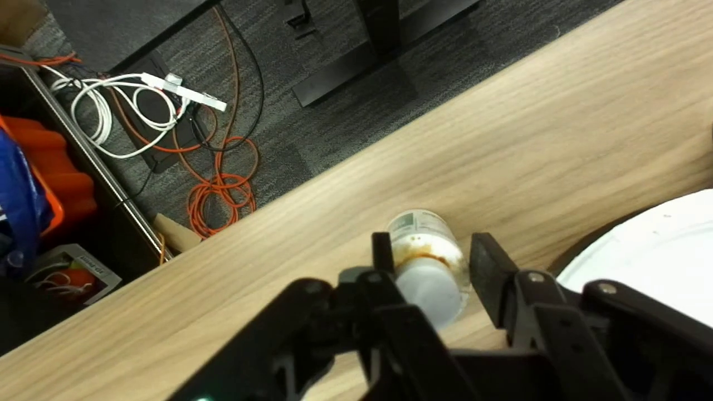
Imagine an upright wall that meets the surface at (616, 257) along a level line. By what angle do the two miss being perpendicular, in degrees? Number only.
2
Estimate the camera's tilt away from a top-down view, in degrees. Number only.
11
